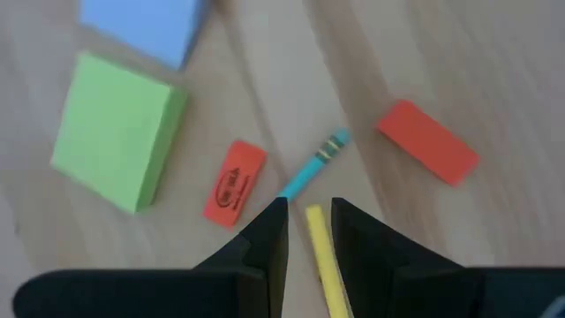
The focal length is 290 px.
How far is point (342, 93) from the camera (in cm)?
15.5
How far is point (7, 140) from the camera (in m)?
0.192
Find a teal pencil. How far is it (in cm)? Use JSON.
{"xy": [314, 165], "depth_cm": 15.5}
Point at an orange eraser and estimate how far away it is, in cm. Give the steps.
Pixel: (235, 182)
Opposite edges: (216, 223), (251, 144)
Span in pixels = √((251 − 216)² + (223 − 144)²) = 86 px
Actual span ≈ 5.0 cm
Depth = focal length × actual span ÷ span in pixels = 290 × 5.0 ÷ 86 = 16.9 cm
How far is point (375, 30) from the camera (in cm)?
15.0
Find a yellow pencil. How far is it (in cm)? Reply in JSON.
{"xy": [326, 259], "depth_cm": 15.6}
